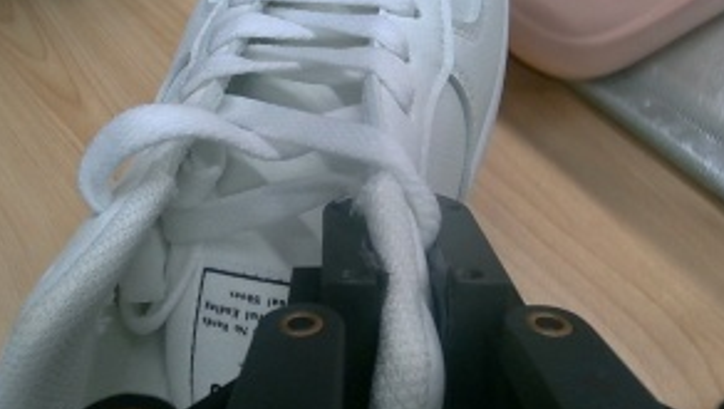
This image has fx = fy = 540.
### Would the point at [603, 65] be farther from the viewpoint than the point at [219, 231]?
Yes.

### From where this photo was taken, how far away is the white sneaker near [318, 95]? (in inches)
5.7 in.

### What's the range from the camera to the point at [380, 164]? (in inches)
4.5 in.

